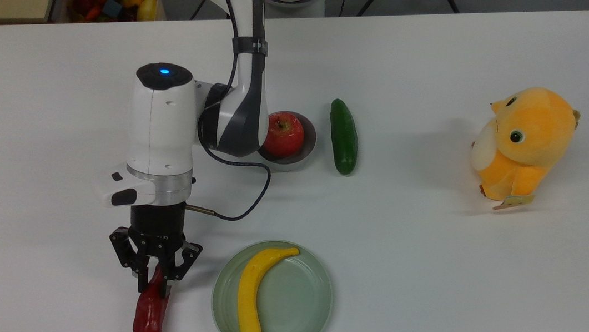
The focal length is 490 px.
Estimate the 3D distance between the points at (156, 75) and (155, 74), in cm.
0.2
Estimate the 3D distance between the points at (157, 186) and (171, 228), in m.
0.077
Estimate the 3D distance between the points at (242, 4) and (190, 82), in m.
0.142
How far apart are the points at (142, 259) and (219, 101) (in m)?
0.267
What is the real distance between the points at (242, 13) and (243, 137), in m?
0.173
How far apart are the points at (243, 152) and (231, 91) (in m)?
0.091
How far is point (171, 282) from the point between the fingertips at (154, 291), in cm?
4.4
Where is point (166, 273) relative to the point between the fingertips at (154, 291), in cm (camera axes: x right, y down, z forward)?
3.2, -3.3, -3.3
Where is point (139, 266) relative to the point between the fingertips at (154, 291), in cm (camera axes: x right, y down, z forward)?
-1.0, -4.5, -3.4
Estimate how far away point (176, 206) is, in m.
0.712
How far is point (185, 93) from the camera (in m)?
0.630
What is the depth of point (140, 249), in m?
0.746
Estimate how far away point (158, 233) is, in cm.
70.9
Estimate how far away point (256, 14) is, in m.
0.698
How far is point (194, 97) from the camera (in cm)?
64.9
